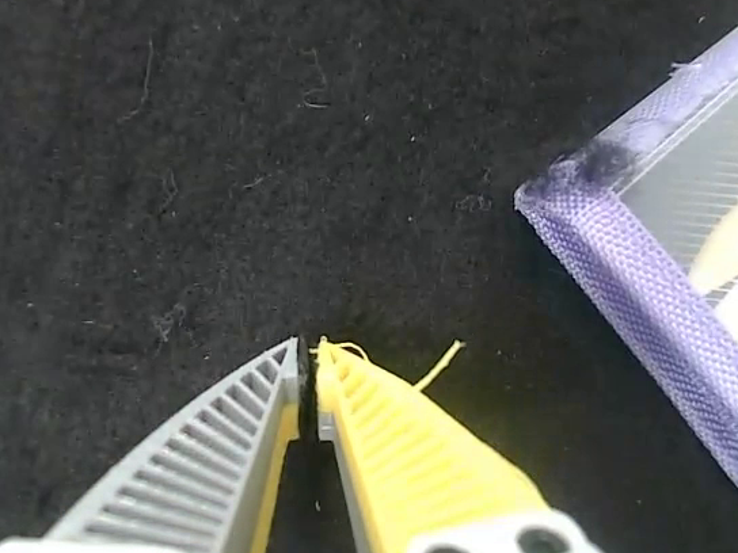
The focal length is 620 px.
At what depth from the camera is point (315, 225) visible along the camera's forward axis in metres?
0.139

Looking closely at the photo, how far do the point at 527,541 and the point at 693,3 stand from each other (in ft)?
0.444

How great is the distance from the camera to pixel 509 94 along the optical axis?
144mm

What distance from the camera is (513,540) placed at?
0.245ft

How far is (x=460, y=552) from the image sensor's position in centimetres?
7.4

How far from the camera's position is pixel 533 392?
0.463 feet

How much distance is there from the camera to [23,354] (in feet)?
0.440

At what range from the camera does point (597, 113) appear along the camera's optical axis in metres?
0.145

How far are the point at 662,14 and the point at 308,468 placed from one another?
134mm

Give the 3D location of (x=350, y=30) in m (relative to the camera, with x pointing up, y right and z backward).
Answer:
(0.057, -0.004, -0.142)

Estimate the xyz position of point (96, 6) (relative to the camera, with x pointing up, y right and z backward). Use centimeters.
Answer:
(6.1, -6.1, -13.8)

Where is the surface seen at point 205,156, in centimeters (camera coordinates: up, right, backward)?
(2.7, -3.7, -13.8)

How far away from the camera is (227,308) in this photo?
0.137m

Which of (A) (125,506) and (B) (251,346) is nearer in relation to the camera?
(A) (125,506)

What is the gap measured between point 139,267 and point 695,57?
13.9 cm

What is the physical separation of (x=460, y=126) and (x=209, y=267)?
6.6 centimetres

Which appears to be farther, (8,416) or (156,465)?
(8,416)

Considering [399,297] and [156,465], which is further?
[399,297]

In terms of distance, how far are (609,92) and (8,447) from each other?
0.512 ft

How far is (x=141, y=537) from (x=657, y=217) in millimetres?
124

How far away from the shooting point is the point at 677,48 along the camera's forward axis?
14.7 cm
